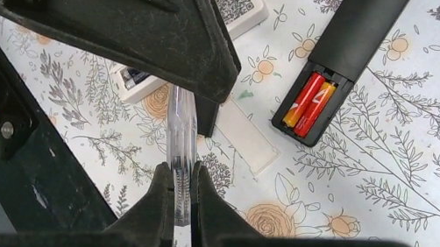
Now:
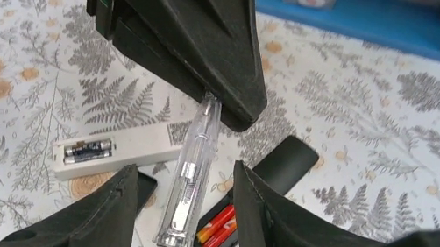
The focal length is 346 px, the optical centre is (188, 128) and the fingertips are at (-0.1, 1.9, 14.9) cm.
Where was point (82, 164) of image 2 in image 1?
[143, 84]
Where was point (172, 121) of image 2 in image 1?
out of view
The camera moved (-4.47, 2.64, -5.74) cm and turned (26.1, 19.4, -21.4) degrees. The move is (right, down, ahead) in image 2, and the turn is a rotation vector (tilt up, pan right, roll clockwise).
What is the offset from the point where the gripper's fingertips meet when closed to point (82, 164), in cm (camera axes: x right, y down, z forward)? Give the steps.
Same point in image 1: (143, 84)
Lens distortion: small
With the camera's turn undone = (143, 84) rotated by (-26.1, -19.4, 21.4) degrees = (1, 207)
Disparity in x = 1 - 82 = -81 px
Pixels from centre = 1 - 188 = -187 px
Depth = (focal length × move right - pixels from centre × move ahead) / disparity = (346 × (-4.47) - (-187) × (-5.74)) / (-81) = (-1546.62 - 1073.38) / (-81) = -2620 / (-81) = 32.3 cm
Right of the camera = (x - centre x) × depth / focal length = (82 - 188) × 32.3 / 346 = -9.9 cm
Down from the camera = (y - centre y) × depth / focal length = (164 - 128) × 32.3 / 346 = 3.4 cm
Offset = (right, down, depth) - fingertips = (-9.9, 3.4, 32.3) - (-0.1, 1.9, 14.9) = (-9.8, 1.5, 17.4) cm
Would closing now pinch that exact spot? no
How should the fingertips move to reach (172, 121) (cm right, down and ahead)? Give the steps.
Same point in image 1: out of view, so can't triangulate
Depth by eye ≈ 35.0 cm
Right of the camera = (x - centre x) × depth / focal length = (172 - 188) × 35.0 / 346 = -1.6 cm
Down from the camera = (y - centre y) × depth / focal length = (121 - 128) × 35.0 / 346 = -0.7 cm
Offset = (right, down, depth) - fingertips = (-1.6, -0.7, 35.0) - (-0.1, 1.9, 14.9) = (-1.5, -2.6, 20.1) cm
Would closing now pinch that exact spot? no
